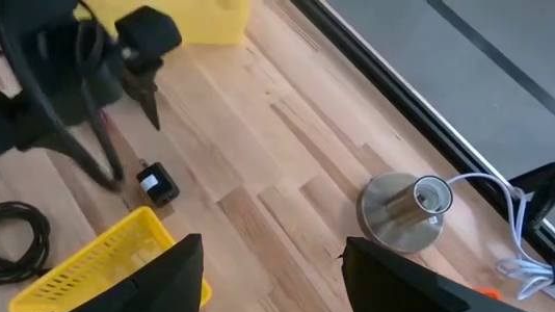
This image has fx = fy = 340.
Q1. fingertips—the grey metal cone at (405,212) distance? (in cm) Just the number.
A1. 31

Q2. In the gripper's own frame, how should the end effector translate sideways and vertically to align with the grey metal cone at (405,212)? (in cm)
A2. 17 right; 10 down

